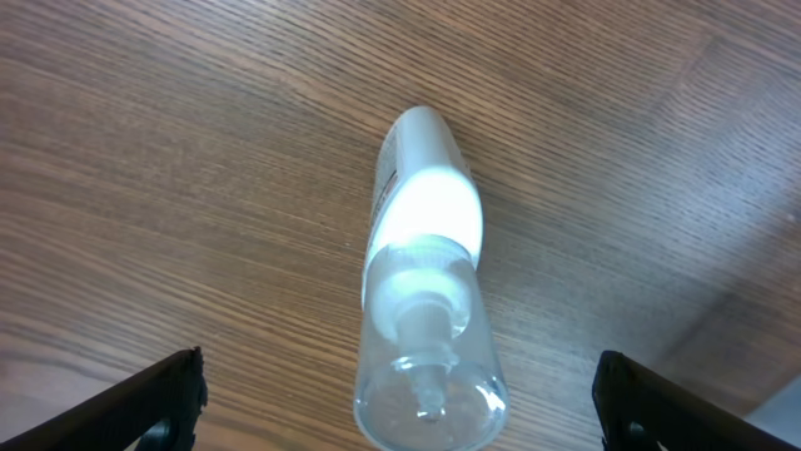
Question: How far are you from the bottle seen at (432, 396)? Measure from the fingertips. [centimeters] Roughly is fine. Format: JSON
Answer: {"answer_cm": 2}

